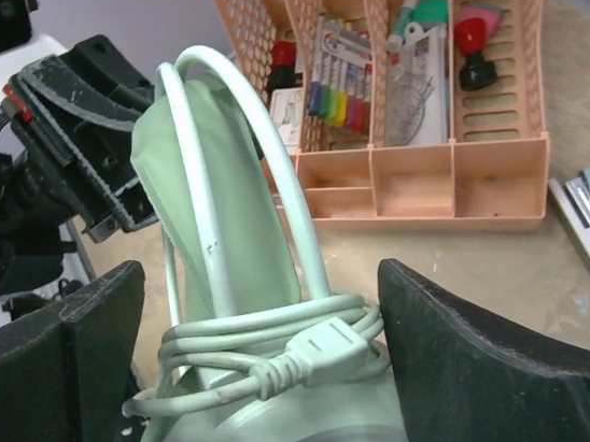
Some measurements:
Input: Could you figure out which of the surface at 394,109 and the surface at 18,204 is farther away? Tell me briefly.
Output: The surface at 394,109, it's more distant.
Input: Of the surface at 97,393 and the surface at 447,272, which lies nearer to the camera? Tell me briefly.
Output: The nearer one is the surface at 97,393.
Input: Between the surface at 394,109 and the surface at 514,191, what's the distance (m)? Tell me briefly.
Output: Just about 0.167 meters.
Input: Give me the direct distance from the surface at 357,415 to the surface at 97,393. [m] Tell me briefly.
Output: Just about 0.062 meters.
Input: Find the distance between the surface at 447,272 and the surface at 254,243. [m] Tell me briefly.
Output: ~0.425 meters
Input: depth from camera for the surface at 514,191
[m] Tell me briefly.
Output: Somewhere near 0.520 meters.
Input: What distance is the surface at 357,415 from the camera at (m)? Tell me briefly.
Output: Close to 0.114 meters.
